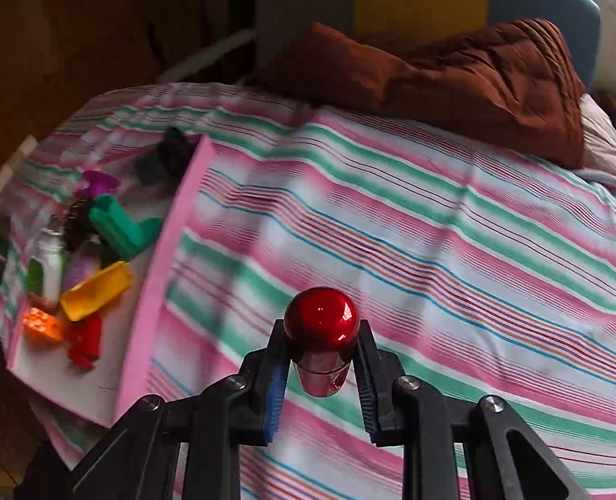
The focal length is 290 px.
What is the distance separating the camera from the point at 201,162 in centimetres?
27.9

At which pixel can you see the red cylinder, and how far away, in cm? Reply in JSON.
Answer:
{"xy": [322, 336], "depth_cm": 9.9}

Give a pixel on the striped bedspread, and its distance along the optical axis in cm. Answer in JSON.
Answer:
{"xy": [444, 252], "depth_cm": 21.5}

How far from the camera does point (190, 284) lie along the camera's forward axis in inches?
8.53

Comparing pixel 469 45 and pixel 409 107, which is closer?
pixel 409 107

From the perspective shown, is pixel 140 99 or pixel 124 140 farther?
pixel 140 99

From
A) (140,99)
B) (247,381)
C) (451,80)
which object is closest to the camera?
(247,381)

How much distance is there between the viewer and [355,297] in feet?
0.664

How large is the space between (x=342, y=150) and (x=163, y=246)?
0.200 m

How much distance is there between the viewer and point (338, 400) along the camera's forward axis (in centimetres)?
16.3

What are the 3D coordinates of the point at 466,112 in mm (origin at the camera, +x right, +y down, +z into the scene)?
(187, -165, 276)

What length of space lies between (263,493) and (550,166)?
467mm

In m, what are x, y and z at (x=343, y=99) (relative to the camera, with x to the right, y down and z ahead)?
(0.043, -0.190, 0.324)

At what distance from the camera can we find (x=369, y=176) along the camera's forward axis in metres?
0.269

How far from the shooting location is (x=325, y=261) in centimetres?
22.1

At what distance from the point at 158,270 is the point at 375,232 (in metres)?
0.178

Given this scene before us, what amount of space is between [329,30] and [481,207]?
283mm

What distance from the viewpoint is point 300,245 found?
230mm

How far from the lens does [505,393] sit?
0.150 metres
